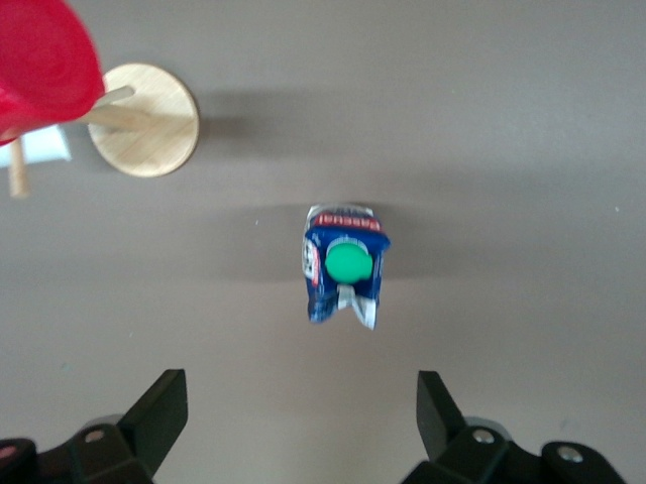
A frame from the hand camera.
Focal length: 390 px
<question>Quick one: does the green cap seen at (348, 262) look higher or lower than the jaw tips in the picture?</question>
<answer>Higher</answer>
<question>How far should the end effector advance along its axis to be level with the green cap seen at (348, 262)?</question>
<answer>Roughly 13.9 centimeters</answer>
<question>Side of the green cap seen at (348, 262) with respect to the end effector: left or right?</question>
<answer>Right</answer>
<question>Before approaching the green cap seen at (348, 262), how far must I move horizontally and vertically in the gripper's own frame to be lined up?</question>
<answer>2.7 centimeters right, 3.8 centimeters up</answer>
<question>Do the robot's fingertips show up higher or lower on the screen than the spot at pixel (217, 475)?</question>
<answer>Higher</answer>
